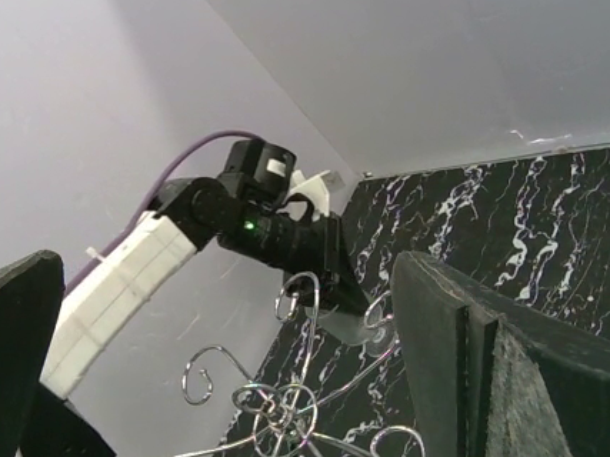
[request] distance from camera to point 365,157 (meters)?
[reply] approx. 1.147 meters
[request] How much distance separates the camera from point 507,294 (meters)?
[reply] approx. 0.766 meters
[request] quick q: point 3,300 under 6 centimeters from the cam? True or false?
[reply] false
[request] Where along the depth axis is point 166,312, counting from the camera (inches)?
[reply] approx. 35.6 inches
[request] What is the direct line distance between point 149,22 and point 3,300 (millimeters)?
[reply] approx. 886 millimeters
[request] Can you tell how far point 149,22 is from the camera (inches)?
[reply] approx. 35.2 inches
